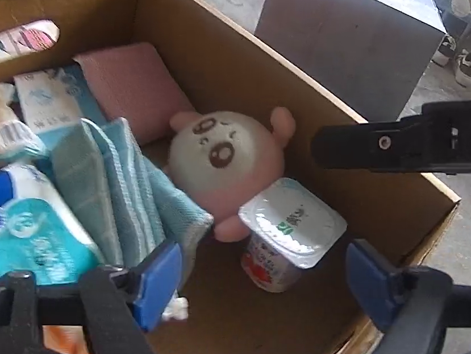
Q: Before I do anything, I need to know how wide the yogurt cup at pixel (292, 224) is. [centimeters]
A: 7.3 centimeters
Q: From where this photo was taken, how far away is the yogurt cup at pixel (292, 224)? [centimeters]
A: 28.3 centimeters
